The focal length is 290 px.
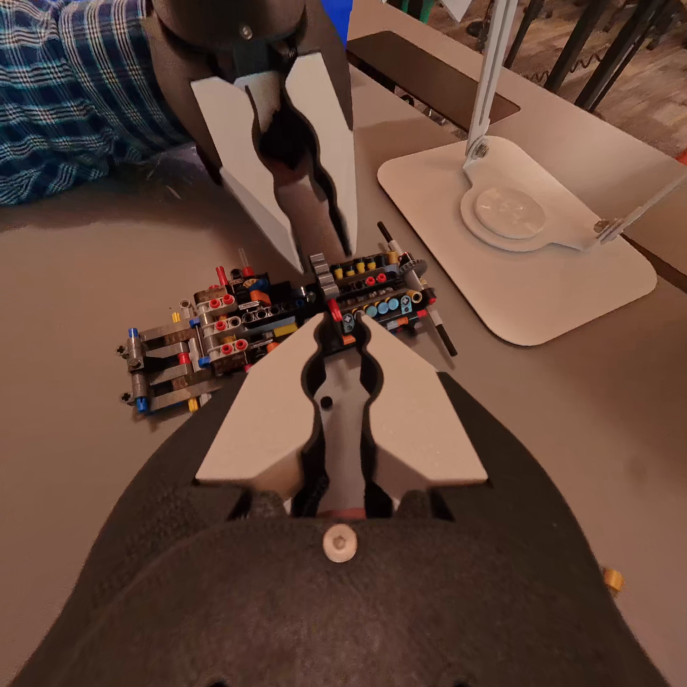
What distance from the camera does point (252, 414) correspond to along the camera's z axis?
0.079 m

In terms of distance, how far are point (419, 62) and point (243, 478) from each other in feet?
1.800

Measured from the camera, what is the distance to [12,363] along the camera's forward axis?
189 millimetres

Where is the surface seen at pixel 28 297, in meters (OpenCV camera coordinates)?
(-0.231, -0.033, 0.211)

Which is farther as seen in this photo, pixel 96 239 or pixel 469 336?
pixel 96 239

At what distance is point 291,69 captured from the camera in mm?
149

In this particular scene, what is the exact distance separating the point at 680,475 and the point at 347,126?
0.935 feet

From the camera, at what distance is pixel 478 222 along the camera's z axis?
0.834ft

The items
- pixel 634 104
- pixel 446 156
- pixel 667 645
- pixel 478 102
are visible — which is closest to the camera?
pixel 667 645

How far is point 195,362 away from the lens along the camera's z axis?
7.34 inches

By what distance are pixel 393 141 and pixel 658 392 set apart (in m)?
0.323

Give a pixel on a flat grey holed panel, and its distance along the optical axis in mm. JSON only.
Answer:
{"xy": [340, 427], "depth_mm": 181}

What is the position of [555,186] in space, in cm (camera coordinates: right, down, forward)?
(21.0, -15.5, 28.5)

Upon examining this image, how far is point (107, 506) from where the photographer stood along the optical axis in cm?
15.7

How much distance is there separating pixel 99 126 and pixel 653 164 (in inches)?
21.08

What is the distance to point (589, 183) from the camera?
297 mm

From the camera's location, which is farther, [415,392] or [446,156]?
[446,156]

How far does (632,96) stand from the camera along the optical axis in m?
1.939
